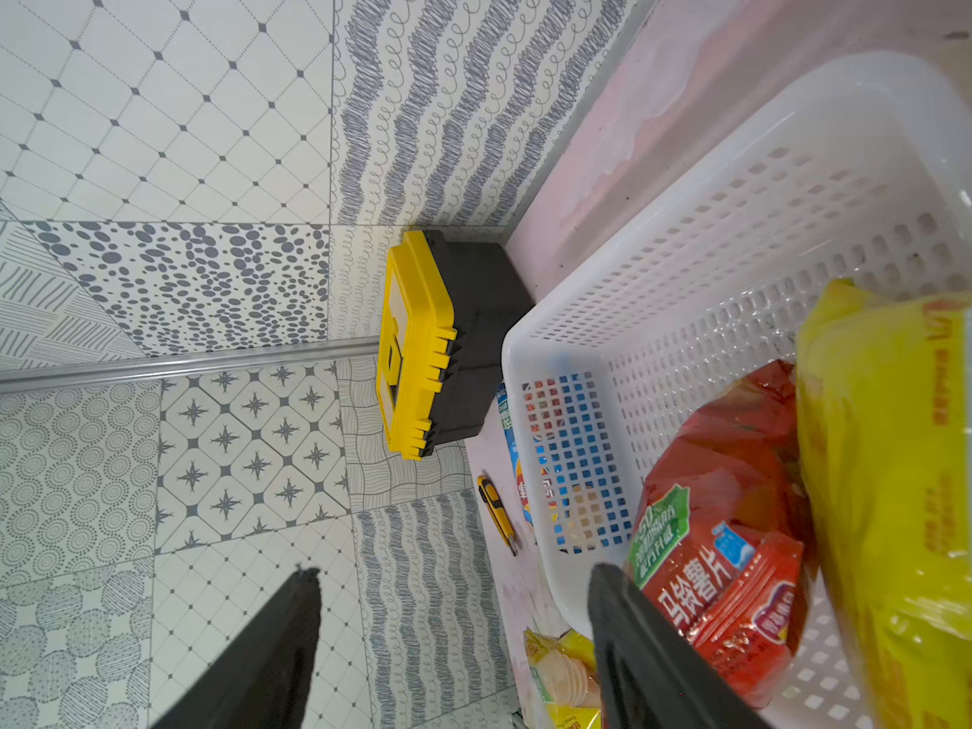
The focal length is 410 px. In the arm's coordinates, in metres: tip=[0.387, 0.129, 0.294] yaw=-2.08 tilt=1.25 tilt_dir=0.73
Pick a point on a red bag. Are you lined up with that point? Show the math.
Red bag: at (720, 555)
Going straight down, the gripper lands at: (825, 499)
Error right in the picture ≈ -0.018 m
Error up in the picture ≈ -0.026 m
Picture right, in the arm's axes = (cos(yaw), sin(yaw)) = (cos(-2.08), sin(-2.08)) = (-0.487, -0.873)
Picture up, in the arm's axes = (-sin(yaw), cos(yaw)) = (0.873, -0.487)
Move = error right * picture right + error up * picture up = -0.018 * (-0.487, -0.873) + (-0.026) * (0.873, -0.487) = (-0.014, 0.028) m
Target = tip + move = (0.387, 0.129) + (-0.014, 0.028) = (0.373, 0.157) m
Distance to move = sqrt((-0.014)^2 + 0.028^2) = 0.031 m
Lined up (within 0.02 m)? 0.031 >= 0.02, so no
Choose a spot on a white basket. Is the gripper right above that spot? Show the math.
White basket: at (862, 183)
Going straight down, the gripper lands at: (825, 499)
Error right in the picture ≈ -0.055 m (as if seen from straight overhead; perspective puts the point's pixel right of the landing spot)
Error up in the picture ≈ 0.116 m
Picture right, in the arm's axes = (cos(yaw), sin(yaw)) = (cos(-2.08), sin(-2.08)) = (-0.487, -0.873)
Picture up, in the arm's axes = (-sin(yaw), cos(yaw)) = (0.873, -0.487)
Move = error right * picture right + error up * picture up = -0.055 * (-0.487, -0.873) + 0.116 * (0.873, -0.487) = (0.128, -0.008) m
Target = tip + move = (0.387, 0.129) + (0.128, -0.008) = (0.515, 0.121) m
Distance to move = sqrt(0.128^2 + (-0.008)^2) = 0.128 m
Lined up (within 0.02 m)? 0.128 >= 0.02, so no
